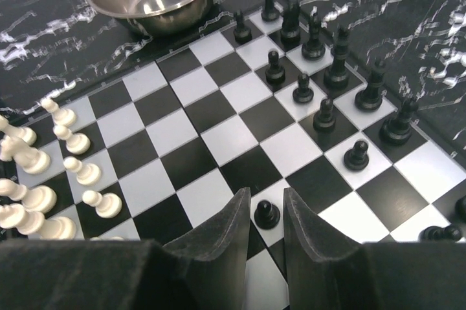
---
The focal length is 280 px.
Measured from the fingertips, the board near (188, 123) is 9.7 centimeters away.
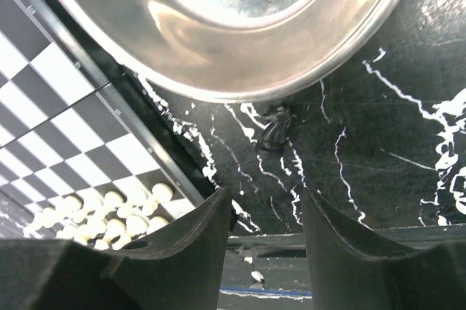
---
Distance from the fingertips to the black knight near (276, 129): 3.8 centimeters.
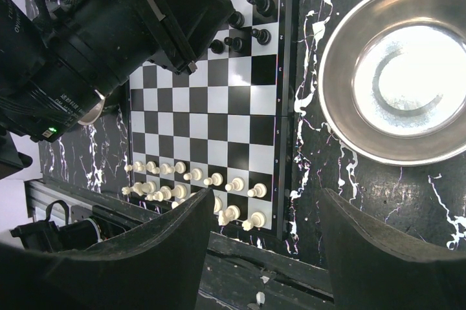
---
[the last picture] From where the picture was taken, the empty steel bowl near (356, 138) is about 24.2 centimeters away.
